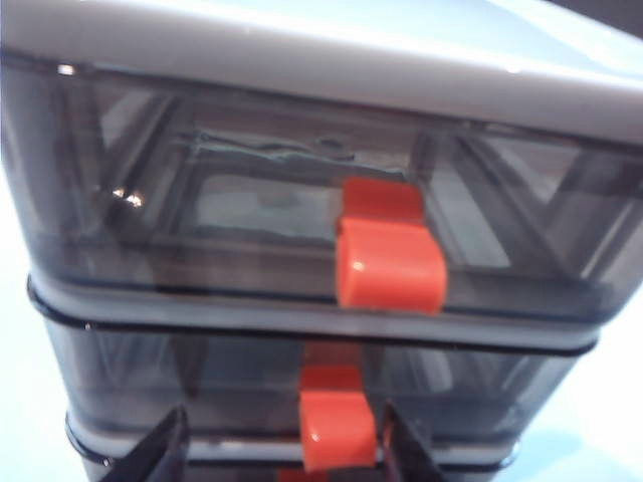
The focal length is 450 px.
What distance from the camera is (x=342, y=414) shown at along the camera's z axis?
0.344ft

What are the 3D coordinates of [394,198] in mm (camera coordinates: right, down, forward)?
(11, -8, 81)

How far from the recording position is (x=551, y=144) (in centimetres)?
7.7

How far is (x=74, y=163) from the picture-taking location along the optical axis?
7.4 cm

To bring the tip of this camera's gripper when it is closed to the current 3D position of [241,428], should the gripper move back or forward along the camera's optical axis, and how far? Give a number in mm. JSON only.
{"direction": "forward", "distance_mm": 25}

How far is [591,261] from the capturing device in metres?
0.09

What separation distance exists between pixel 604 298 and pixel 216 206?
8.4 cm

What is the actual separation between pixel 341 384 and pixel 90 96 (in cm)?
8.0

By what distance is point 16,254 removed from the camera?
0.25 m

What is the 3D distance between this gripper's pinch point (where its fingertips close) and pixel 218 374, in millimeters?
22

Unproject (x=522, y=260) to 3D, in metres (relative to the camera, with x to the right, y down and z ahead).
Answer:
(0.039, 0.004, 0.093)

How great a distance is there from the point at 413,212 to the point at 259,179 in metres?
0.03

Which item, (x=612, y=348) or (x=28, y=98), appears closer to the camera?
(x=28, y=98)

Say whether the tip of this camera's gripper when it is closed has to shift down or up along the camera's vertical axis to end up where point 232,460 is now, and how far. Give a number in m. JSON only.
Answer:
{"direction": "down", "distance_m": 0.021}

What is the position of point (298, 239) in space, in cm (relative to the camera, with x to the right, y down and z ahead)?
(-0.6, -0.1, 8.6)

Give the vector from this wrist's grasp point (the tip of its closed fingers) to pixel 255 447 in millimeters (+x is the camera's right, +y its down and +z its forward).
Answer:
(-11, 17, 27)

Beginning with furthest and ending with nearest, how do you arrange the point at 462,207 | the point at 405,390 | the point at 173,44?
the point at 405,390 > the point at 462,207 > the point at 173,44

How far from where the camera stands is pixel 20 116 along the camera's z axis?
0.07 metres

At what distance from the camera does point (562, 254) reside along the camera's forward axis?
92mm

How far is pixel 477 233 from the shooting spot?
88 millimetres

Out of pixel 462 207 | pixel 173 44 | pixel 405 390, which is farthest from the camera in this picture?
pixel 405 390

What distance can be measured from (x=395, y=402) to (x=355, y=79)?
0.276ft

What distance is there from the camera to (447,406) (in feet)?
0.40

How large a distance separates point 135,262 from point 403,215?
5.1 centimetres

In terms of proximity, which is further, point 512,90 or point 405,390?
point 405,390

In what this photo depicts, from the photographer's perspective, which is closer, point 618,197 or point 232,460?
point 618,197

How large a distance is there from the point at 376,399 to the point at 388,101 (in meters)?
0.08
